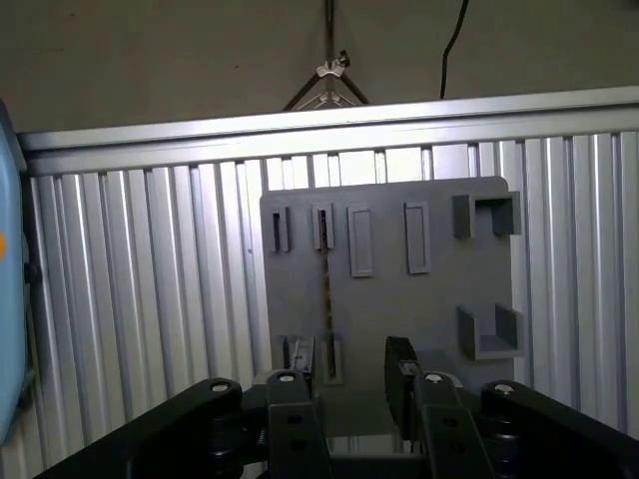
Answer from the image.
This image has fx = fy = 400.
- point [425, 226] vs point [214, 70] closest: point [425, 226]
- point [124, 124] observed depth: 111.1 cm
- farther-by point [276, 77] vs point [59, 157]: 75.6 cm
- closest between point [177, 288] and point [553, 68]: point [177, 288]
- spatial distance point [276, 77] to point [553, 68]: 76.1 cm
